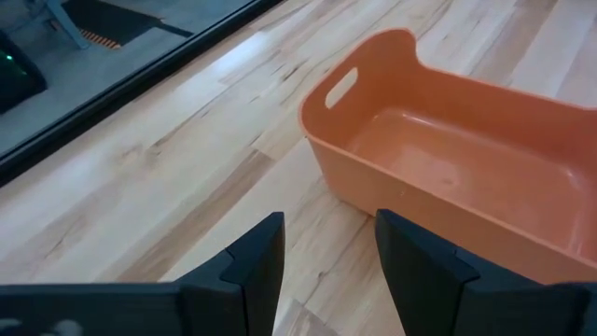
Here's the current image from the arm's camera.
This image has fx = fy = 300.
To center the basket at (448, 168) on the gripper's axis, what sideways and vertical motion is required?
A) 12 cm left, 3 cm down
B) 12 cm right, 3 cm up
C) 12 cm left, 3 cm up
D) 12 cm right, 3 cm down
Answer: D
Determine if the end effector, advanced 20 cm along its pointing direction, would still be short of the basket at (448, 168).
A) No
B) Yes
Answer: A
